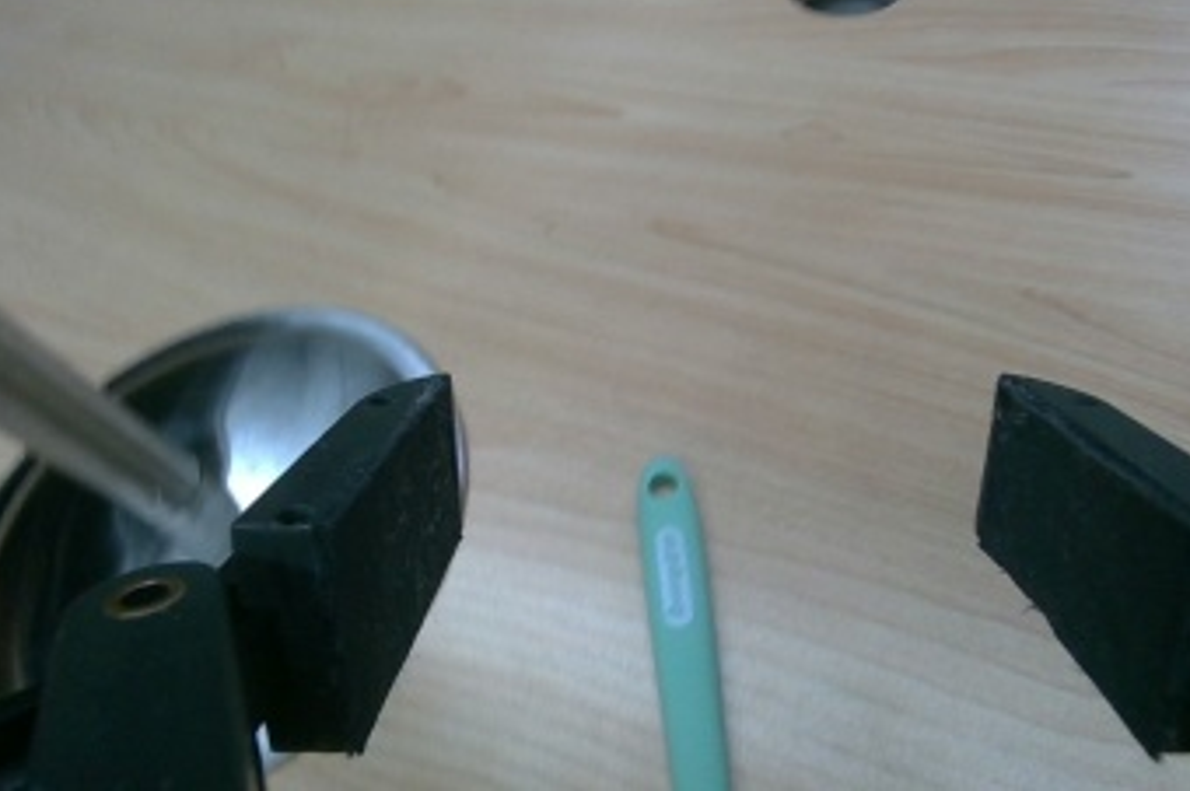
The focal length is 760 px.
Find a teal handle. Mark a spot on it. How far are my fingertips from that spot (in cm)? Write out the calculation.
Where the fingertips would meet: at (716, 414), depth ≈ 11.2 cm
Teal handle: at (670, 533), depth ≈ 18.7 cm
Forward = object depth - fingertip depth = 18.7 - 11.2 = 7.5 cm
Right of the fingertips ≈ -0.5 cm
Down from the fingertips ≈ 3.4 cm
Distance = sqrt(forward^2 + right^2 + down^2) = sqrt(7.5^2 + (-0.5)^2 + 3.4^2) = 8.2 cm
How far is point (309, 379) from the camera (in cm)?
23.5
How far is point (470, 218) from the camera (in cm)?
27.1
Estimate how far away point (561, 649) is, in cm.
18.1
